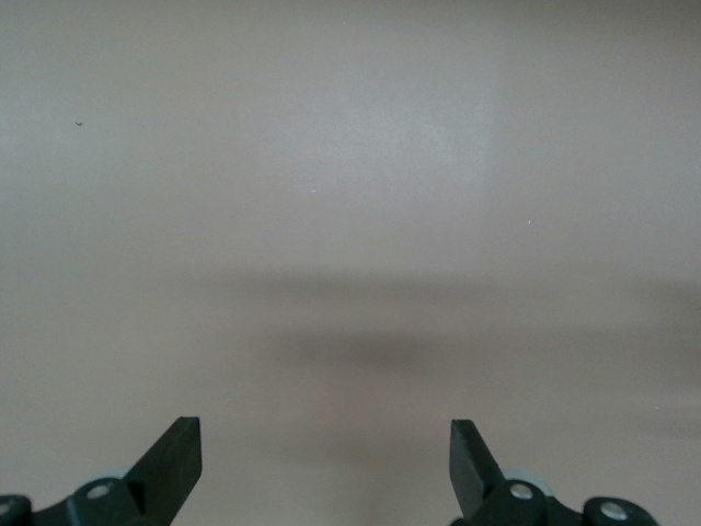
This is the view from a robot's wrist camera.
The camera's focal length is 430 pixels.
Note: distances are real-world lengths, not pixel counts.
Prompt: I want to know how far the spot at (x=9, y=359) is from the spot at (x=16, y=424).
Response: ~10.0 centimeters

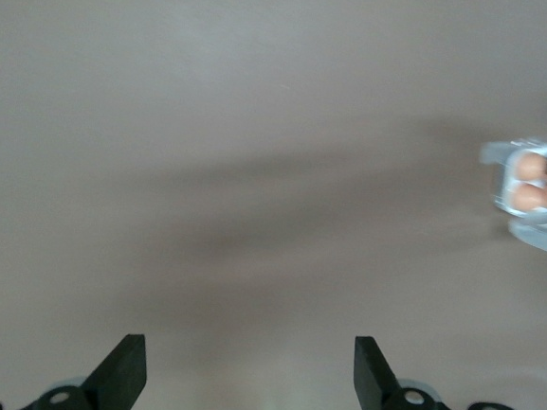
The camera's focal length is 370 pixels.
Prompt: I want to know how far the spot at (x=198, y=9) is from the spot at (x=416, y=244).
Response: ~45.6 centimeters

